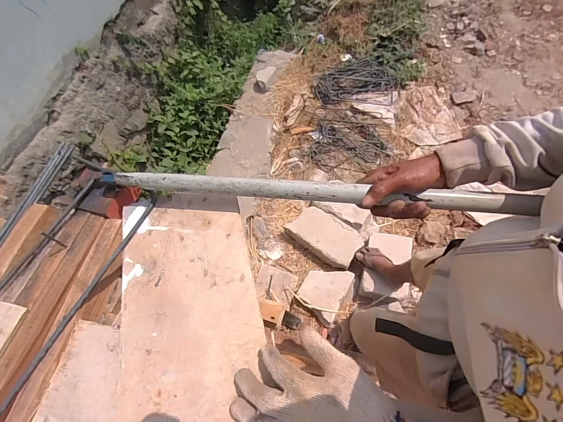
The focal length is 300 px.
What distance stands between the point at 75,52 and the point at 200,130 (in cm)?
83.2

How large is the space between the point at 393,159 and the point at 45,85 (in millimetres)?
1949

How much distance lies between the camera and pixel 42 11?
146.9cm

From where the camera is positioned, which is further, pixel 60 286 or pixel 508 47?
pixel 508 47

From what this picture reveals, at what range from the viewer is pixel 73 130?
161.3 centimetres

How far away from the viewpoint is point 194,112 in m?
2.190

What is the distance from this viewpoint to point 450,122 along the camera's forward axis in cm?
186.1

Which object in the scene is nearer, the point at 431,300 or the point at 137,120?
the point at 431,300

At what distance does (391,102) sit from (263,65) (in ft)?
3.213

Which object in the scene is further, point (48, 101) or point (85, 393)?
point (48, 101)

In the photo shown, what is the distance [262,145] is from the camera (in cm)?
184.7

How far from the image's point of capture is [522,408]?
0.660ft

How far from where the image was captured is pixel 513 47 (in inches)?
84.99

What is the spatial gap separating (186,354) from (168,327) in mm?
48

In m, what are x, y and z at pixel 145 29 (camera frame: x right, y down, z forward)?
(-0.955, -1.278, 2.074)

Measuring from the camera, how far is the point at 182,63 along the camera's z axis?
2.230 m

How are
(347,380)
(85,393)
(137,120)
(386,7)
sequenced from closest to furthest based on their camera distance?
(347,380) < (85,393) < (137,120) < (386,7)

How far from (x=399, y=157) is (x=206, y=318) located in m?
1.635

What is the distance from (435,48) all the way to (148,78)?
2.103m

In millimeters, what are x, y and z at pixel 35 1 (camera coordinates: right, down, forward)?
(-1192, -1019, 1433)

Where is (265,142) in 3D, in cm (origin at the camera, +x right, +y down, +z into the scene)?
(-9.7, -42.9, 185.1)

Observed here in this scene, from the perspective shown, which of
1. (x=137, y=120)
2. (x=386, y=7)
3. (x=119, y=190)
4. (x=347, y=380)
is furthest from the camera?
(x=386, y=7)

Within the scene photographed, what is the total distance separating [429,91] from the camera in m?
2.000
